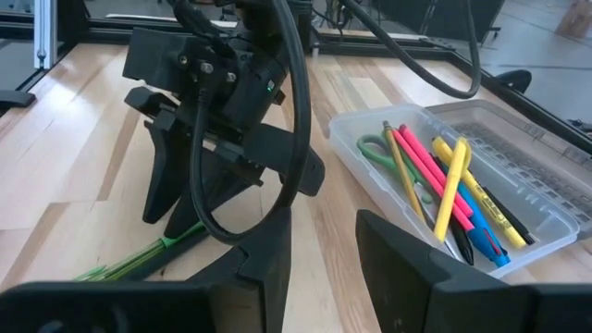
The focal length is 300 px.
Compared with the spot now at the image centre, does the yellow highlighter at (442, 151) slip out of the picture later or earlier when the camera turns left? earlier
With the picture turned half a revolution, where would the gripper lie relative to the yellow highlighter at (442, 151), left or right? right
